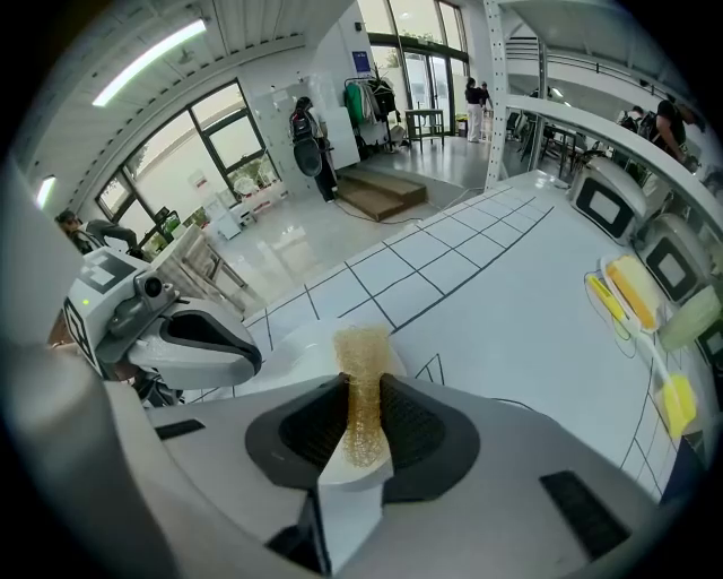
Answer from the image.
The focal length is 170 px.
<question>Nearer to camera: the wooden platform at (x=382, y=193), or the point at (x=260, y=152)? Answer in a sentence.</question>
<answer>Between the wooden platform at (x=382, y=193) and the point at (x=260, y=152), the lens is nearest to the wooden platform at (x=382, y=193).</answer>
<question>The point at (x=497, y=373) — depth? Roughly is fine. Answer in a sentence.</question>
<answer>Seen from the camera, the point at (x=497, y=373) lies at a depth of 0.12 m.</answer>
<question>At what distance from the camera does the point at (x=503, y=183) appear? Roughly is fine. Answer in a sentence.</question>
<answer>Along the camera's viewing axis, the point at (x=503, y=183) is 0.54 m out.</answer>
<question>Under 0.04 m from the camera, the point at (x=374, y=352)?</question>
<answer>nope</answer>
